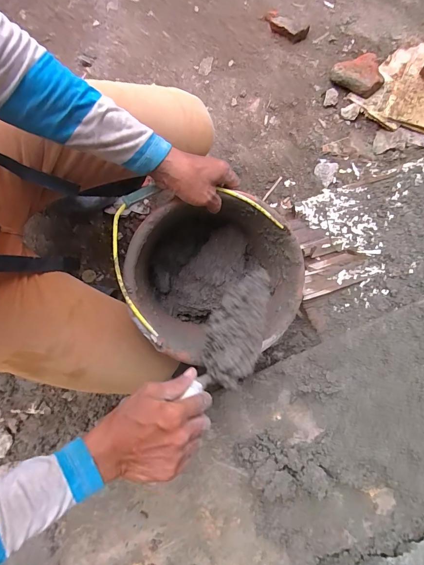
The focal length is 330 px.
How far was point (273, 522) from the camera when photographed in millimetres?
566

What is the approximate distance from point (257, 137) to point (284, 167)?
10.6cm

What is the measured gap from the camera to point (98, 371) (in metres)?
0.526

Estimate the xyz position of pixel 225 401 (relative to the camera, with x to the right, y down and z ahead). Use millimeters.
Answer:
(26, 215, 604)

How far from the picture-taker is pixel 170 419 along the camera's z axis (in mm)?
373

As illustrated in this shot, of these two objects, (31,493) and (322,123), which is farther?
(322,123)

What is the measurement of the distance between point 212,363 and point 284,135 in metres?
0.645

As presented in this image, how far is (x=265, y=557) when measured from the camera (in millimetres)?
563

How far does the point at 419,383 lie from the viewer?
0.582 metres

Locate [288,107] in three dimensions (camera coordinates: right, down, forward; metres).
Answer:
(0.206, -0.468, 0.846)

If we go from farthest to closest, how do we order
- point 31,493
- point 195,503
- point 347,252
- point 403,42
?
point 403,42 > point 347,252 > point 195,503 > point 31,493

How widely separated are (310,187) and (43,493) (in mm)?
745

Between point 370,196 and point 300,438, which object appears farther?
point 370,196

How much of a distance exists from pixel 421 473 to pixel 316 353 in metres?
0.250

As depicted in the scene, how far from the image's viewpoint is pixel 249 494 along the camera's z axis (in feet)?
1.902

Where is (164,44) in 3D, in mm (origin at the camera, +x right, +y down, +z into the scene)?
(-135, -693, 930)

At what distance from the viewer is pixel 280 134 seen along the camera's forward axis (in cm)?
83.0

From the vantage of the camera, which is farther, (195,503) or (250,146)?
(250,146)

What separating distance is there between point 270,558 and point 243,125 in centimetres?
90.3

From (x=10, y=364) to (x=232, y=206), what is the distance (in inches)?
16.91

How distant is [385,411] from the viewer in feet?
1.887

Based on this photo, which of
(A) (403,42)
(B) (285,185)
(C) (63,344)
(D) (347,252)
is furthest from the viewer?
(A) (403,42)

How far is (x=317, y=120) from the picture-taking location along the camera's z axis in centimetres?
83.0
